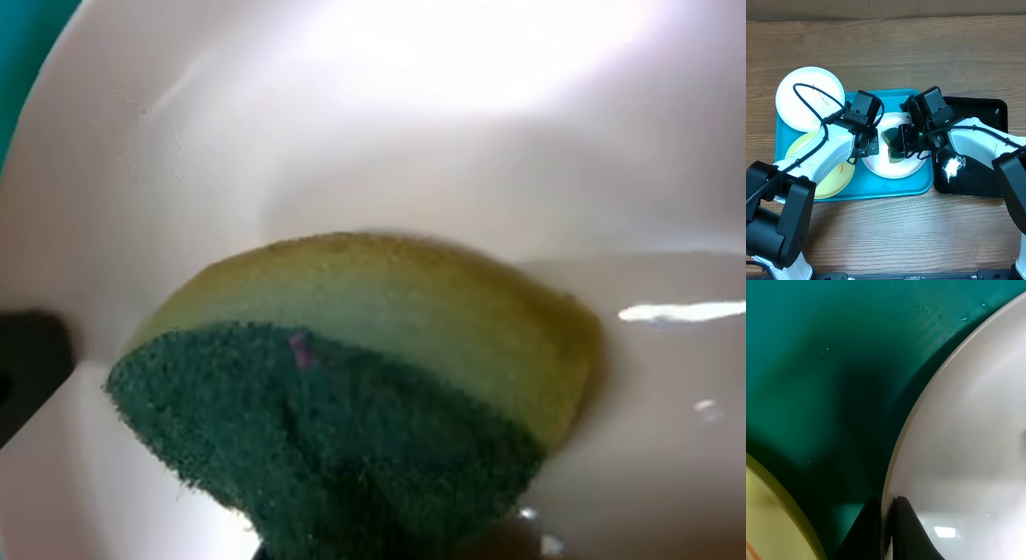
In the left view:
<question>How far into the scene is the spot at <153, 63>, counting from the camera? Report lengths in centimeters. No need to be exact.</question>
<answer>10</answer>
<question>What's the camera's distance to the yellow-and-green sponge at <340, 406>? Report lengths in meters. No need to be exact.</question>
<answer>0.07</answer>
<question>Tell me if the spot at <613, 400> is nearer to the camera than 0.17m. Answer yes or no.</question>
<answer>yes</answer>
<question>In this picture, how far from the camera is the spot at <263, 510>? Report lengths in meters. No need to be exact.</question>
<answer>0.07</answer>
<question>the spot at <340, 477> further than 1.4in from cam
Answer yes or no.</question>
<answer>yes</answer>
